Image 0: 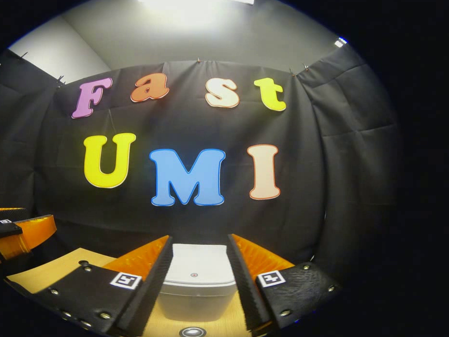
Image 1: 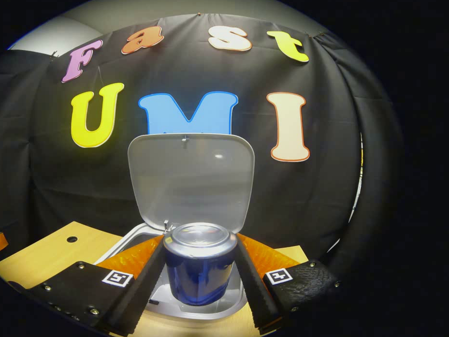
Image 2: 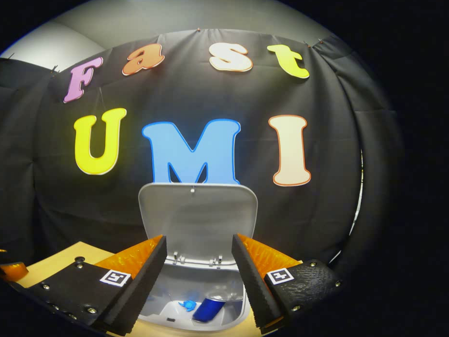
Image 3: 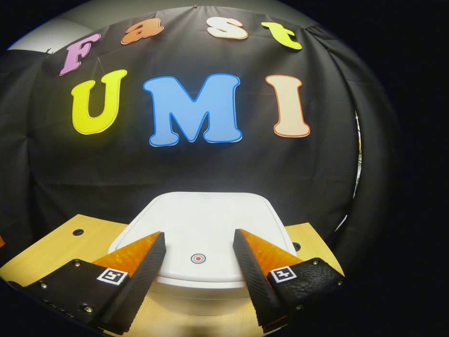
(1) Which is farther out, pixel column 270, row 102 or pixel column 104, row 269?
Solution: pixel column 270, row 102
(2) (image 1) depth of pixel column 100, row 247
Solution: approximately 36.9 cm
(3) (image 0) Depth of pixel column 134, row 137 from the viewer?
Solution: approximately 61.3 cm
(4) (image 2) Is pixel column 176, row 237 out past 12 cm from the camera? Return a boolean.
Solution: true
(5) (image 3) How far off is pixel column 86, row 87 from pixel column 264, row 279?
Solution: approximately 77.3 cm
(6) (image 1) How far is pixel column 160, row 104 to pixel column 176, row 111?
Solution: approximately 6.3 cm
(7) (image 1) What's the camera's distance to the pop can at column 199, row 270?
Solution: approximately 9.6 cm
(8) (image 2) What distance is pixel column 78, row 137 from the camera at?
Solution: approximately 41.3 cm
